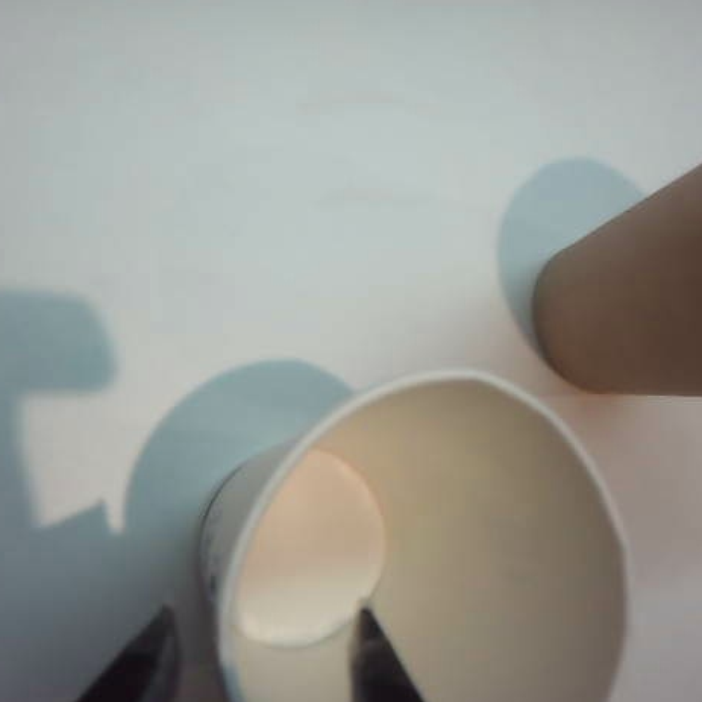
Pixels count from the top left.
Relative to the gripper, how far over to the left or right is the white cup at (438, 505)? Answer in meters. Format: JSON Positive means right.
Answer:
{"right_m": 0.035}
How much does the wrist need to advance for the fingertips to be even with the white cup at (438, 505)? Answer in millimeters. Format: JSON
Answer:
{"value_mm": 66}
